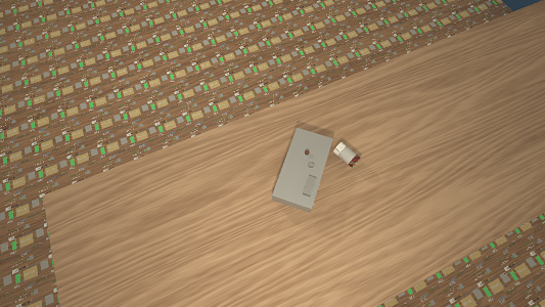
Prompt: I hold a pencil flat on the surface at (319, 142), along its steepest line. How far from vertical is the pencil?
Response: 90°.

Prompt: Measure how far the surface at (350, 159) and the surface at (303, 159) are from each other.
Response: 4.5 in.

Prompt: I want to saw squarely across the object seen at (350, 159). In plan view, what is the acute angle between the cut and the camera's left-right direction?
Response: 42°.

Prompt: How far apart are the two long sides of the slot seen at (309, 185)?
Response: 0.7 in.

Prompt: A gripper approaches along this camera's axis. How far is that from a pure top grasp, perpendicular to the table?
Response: 23°.

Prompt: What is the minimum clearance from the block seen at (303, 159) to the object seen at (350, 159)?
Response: 0.4 in.

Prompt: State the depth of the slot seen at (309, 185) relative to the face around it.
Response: 0.3 in.

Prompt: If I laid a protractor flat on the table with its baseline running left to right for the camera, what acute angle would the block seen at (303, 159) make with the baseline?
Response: 70°.

